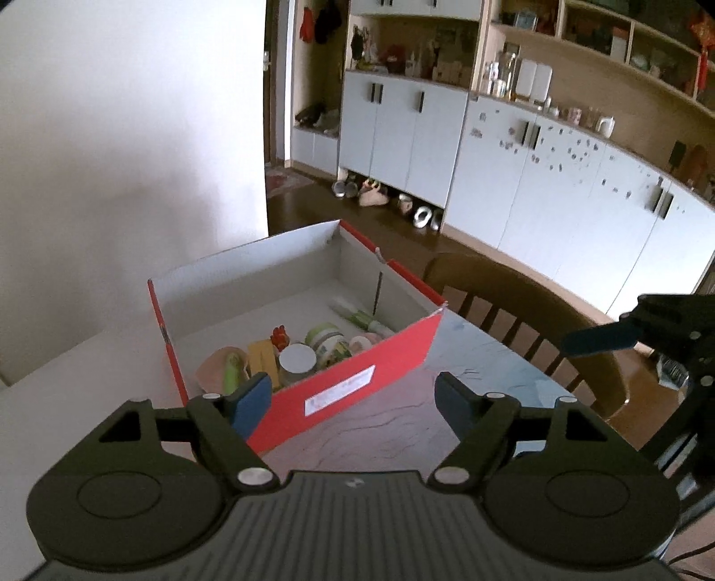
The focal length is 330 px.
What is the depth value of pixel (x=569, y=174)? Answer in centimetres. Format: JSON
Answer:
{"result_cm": 141.6}
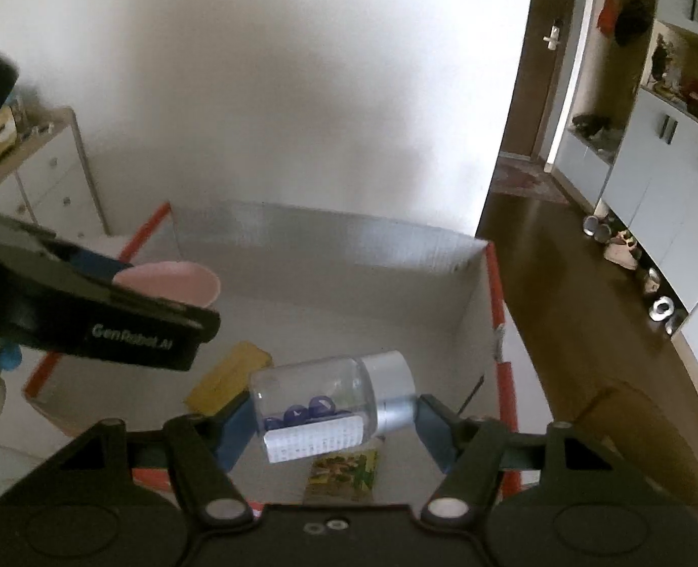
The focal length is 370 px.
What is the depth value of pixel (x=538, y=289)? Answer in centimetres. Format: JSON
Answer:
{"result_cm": 156.9}
